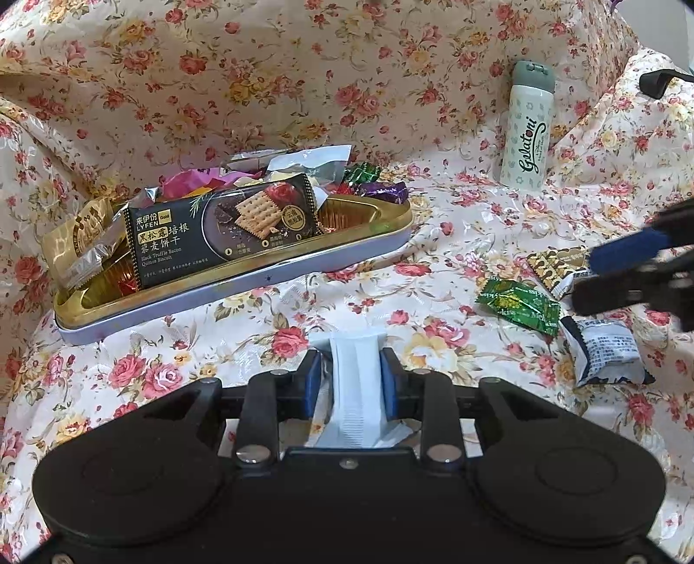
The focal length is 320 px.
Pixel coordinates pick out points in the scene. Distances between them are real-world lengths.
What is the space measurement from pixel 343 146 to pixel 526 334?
225 millimetres

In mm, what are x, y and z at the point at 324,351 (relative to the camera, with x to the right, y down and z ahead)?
(-12, 33, 152)

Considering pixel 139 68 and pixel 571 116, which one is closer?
pixel 139 68

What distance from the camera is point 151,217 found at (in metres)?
0.18

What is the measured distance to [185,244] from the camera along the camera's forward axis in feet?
0.63

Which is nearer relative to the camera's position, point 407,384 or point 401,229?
point 407,384

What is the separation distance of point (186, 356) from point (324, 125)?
29.8cm

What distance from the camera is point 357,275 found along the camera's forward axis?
23.0 centimetres

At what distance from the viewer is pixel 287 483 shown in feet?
0.17

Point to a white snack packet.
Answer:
[356, 390]

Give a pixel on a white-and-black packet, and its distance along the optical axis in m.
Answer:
(607, 352), 0.131 m

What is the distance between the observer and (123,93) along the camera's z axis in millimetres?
236

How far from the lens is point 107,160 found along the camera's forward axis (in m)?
0.27

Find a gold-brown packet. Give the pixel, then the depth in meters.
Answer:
[554, 260], 0.216 meters

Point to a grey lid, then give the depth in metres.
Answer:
(533, 77), 0.310 metres

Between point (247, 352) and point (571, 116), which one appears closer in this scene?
point (247, 352)

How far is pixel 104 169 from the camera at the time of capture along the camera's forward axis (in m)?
0.27

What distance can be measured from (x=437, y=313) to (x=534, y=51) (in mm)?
423

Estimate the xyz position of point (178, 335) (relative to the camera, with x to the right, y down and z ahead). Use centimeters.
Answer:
(-10.9, 3.3, 18.2)

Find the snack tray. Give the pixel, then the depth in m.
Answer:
(234, 288), 0.198 m

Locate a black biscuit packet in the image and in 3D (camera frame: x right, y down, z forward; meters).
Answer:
[221, 229], at (-0.085, -0.035, 0.200)

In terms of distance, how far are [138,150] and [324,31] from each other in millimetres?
241

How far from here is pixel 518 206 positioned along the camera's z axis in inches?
12.29
